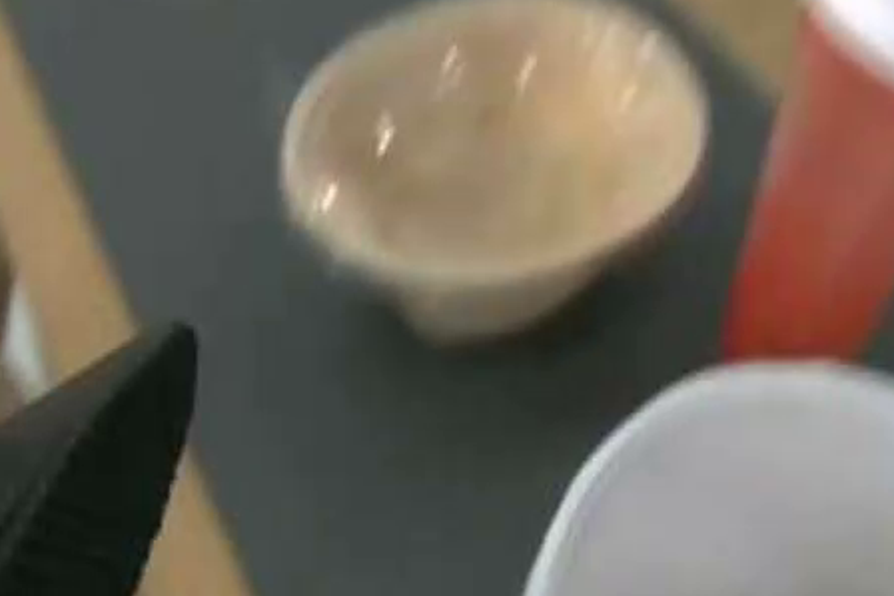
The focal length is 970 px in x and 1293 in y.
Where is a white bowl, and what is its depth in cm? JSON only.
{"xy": [495, 140], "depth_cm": 50.7}
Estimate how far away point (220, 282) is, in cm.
45.6
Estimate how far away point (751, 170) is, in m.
0.579
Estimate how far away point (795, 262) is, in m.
0.404
